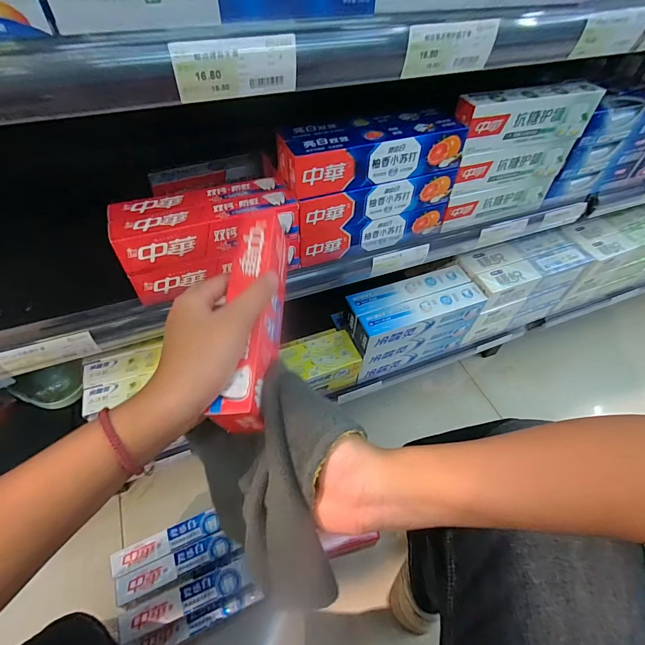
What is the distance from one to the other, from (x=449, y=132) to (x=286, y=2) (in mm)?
227

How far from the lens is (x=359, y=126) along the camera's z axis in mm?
412

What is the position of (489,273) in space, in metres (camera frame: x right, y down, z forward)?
(0.292, -0.085, 0.641)

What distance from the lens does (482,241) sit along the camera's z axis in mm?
559

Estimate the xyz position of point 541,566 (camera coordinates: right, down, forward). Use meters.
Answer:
(0.157, 0.175, 0.262)

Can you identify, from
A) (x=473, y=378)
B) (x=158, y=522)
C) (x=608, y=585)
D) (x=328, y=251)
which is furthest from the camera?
(x=473, y=378)

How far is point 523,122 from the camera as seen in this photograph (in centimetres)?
44.0

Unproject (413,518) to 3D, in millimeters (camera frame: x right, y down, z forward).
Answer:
(56, 120, 224)

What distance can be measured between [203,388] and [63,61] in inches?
9.20

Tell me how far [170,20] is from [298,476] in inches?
12.32

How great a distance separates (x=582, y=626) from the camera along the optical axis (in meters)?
0.247

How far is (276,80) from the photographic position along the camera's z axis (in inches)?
11.39

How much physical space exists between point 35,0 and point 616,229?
93.1 centimetres

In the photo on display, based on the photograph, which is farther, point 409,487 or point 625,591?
point 625,591

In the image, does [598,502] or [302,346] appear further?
[302,346]

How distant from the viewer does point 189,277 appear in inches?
16.28

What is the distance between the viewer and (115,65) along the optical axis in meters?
0.247

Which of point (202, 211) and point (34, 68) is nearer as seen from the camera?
point (34, 68)

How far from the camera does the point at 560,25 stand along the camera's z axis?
35.3 centimetres

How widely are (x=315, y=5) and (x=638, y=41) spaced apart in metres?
0.378

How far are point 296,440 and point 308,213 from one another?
268 mm

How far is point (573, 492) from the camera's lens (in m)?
0.222

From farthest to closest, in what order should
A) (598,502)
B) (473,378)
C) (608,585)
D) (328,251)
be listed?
(473,378) → (328,251) → (608,585) → (598,502)
